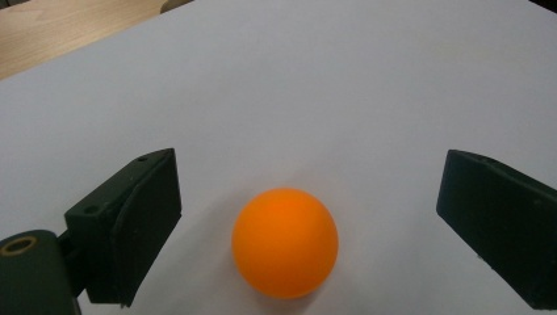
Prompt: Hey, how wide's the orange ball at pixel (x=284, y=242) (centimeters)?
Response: 3.9

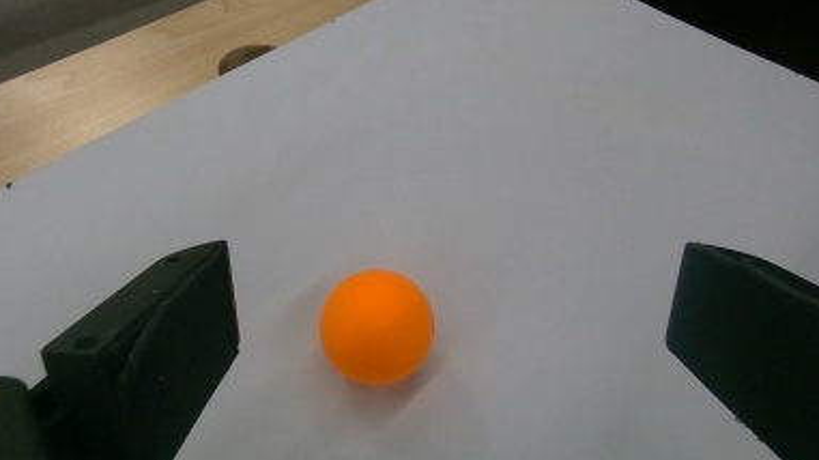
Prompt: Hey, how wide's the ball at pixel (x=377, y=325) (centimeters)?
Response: 3.8

